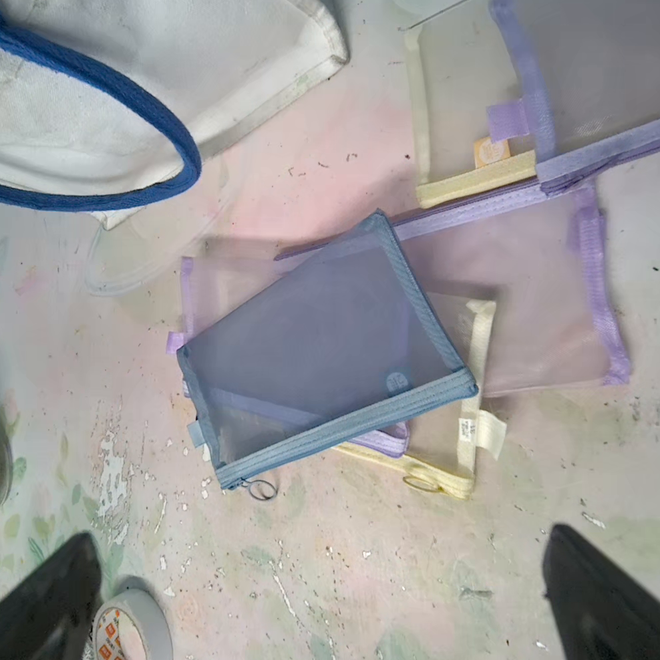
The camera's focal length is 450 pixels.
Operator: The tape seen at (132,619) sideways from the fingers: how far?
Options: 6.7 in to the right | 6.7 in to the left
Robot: 6.7 in to the left
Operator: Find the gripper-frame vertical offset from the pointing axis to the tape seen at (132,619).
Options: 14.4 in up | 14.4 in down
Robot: 14.4 in down
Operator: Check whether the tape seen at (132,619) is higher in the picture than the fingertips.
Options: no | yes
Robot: no
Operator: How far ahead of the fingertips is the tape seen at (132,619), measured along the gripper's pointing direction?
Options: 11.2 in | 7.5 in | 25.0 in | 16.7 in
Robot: 7.5 in
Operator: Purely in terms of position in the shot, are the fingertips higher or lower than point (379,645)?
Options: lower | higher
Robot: higher
